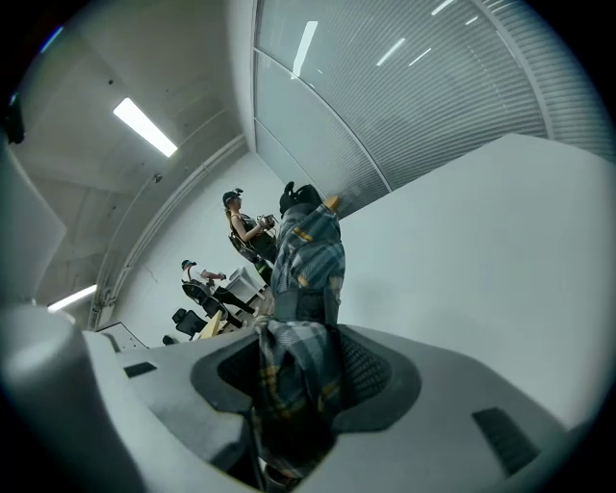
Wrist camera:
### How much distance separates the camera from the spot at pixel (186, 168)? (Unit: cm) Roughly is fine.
about 227 cm

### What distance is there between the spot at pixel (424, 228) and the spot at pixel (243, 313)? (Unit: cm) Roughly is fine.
about 354 cm

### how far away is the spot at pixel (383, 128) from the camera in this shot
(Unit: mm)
about 698 mm

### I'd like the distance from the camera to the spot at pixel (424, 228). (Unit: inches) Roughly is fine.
about 11 in

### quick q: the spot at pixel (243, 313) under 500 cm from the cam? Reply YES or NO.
YES

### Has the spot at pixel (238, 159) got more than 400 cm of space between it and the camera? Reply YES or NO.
NO

